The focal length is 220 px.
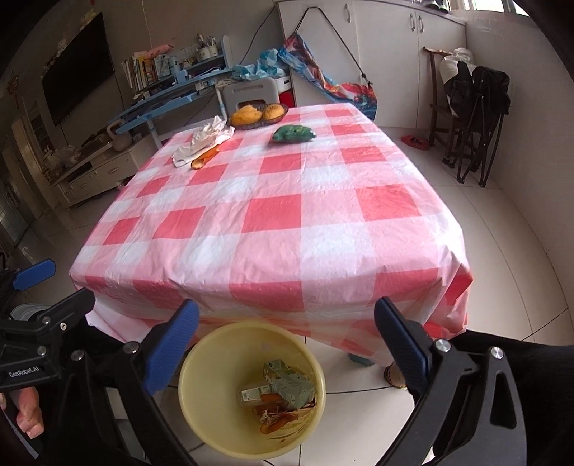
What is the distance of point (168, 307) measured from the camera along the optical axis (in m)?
0.21

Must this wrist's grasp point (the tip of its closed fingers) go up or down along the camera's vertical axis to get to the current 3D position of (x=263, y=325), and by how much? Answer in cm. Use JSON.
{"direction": "down", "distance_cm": 8.8}

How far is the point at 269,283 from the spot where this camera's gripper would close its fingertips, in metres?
0.04

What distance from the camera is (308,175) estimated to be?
253 millimetres

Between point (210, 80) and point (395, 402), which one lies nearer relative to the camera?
point (395, 402)

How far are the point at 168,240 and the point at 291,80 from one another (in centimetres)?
121.8

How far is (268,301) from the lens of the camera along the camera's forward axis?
0.17 metres

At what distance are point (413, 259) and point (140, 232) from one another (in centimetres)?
29.7

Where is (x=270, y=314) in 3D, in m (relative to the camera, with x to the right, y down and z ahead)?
(-0.015, 0.070, 0.199)

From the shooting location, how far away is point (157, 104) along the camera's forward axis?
882 millimetres

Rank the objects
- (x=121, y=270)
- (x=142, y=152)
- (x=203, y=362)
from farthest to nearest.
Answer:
(x=142, y=152), (x=203, y=362), (x=121, y=270)

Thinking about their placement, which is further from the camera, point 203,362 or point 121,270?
point 203,362

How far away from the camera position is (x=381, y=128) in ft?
3.88

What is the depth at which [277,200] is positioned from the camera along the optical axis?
9.03 inches

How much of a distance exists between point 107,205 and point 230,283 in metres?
1.83

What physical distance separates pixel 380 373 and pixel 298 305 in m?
0.42

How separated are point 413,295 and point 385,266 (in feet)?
0.16

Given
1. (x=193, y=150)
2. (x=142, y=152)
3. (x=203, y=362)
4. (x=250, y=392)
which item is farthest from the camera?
(x=142, y=152)

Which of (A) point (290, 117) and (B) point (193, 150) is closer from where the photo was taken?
(B) point (193, 150)

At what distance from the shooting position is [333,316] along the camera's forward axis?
193 mm

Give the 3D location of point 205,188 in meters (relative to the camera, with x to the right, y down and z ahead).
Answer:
(-0.110, -0.071, 0.278)

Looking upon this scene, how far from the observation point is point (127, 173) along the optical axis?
1300 millimetres

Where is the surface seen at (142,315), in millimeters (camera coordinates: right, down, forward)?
(-208, 109, 257)

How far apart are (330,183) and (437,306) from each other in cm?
18.5

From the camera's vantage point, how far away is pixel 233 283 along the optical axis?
166mm

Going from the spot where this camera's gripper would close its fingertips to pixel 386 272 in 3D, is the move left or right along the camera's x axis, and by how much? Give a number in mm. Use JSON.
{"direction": "right", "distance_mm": 74}

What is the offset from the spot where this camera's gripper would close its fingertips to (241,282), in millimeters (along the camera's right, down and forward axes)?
(-35, -4, 36)
